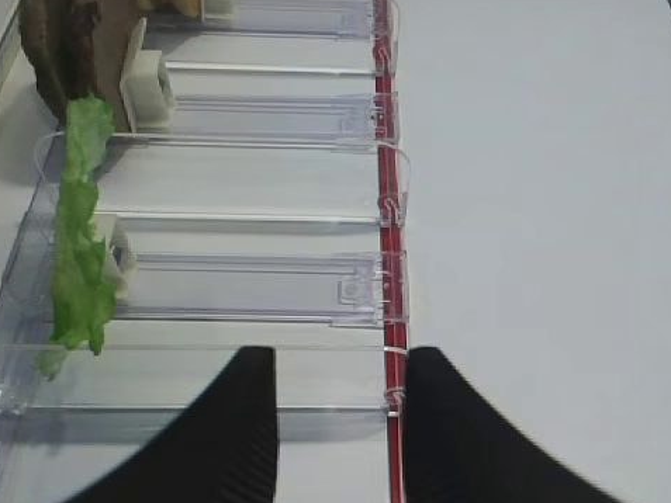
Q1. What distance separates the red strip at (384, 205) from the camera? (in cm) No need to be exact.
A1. approx. 37 centimetres

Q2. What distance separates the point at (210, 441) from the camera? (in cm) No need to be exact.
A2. approx. 9 centimetres

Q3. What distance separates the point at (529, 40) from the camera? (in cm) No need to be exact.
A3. approx. 46 centimetres

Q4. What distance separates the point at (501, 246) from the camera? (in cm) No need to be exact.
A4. approx. 35 centimetres

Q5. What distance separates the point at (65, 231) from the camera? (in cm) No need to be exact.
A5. approx. 26 centimetres

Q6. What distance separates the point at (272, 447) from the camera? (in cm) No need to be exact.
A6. approx. 11 centimetres

